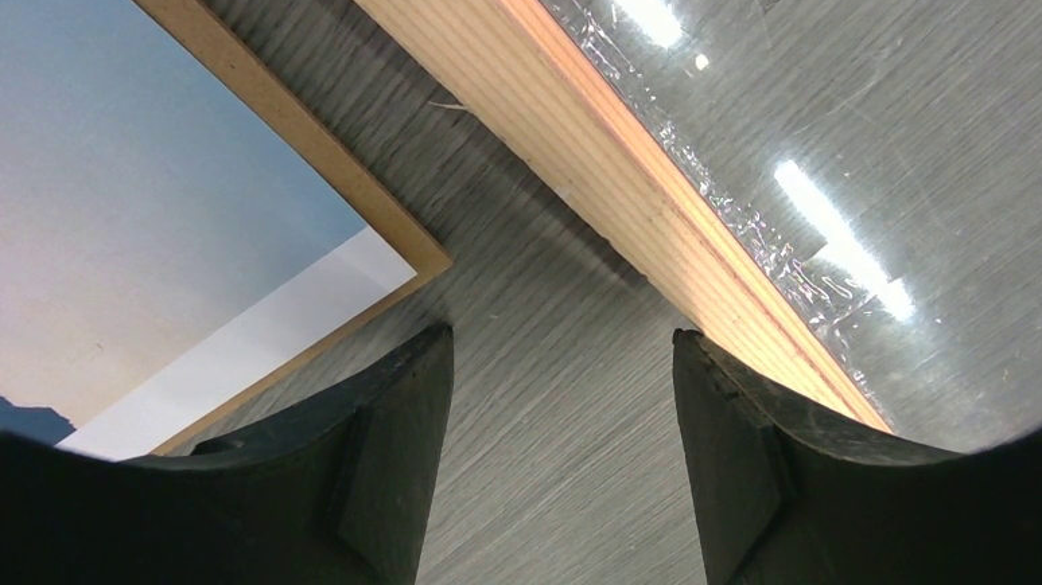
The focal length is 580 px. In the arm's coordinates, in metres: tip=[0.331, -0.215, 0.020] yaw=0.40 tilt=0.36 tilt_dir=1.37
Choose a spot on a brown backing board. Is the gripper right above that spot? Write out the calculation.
Brown backing board: at (191, 16)
Spot straight below the gripper: (556, 321)
Gap right in the image ≈ -0.061 m
Gap up in the image ≈ 0.079 m
Image right, in the arm's axes = (cos(yaw), sin(yaw)) = (cos(0.40), sin(0.40)) = (0.921, 0.389)
Image up, in the arm's axes = (-sin(yaw), cos(yaw)) = (-0.389, 0.921)
Move = gap right × image right + gap up × image up = -0.061 × (0.921, 0.389) + 0.079 × (-0.389, 0.921) = (-0.087, 0.049) m
New position = tip + move = (0.331, -0.215) + (-0.087, 0.049) = (0.244, -0.166) m
Length of the move = √((-0.087)² + 0.049²) = 0.100 m
Lined up (within 0.02 m)? 0.100 ≥ 0.02, so no
